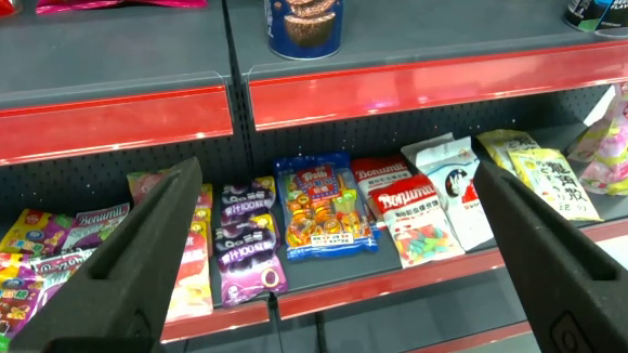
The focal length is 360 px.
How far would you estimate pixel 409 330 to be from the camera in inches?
38.85

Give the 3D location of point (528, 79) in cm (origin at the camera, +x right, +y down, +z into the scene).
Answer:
(20.1, -9.0, 33.1)

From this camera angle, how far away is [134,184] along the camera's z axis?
73.1cm

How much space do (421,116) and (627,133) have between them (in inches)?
15.41

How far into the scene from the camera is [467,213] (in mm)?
692

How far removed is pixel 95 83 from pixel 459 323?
106.2cm

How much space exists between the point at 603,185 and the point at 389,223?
503 millimetres

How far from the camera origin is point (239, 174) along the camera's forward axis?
30.13 inches

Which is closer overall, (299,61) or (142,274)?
(142,274)

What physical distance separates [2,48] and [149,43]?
13.4 cm

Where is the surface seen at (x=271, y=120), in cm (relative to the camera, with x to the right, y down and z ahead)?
(-3.5, -4.5, 29.3)

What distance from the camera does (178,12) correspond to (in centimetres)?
38.2

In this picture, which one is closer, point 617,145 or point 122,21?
point 122,21

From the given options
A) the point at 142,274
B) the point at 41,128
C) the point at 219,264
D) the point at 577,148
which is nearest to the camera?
the point at 142,274

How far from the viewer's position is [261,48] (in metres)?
0.320

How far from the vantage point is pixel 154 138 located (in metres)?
0.281

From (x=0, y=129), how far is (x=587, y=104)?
3.741ft

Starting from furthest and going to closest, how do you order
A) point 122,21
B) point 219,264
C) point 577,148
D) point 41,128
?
point 577,148, point 219,264, point 122,21, point 41,128

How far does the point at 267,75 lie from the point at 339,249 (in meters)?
0.418

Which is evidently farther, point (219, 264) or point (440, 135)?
point (440, 135)

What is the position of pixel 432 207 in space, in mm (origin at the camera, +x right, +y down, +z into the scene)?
(230, 60, 683)

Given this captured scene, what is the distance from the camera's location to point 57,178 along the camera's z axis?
2.372 feet

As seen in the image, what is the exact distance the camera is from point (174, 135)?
0.928 ft
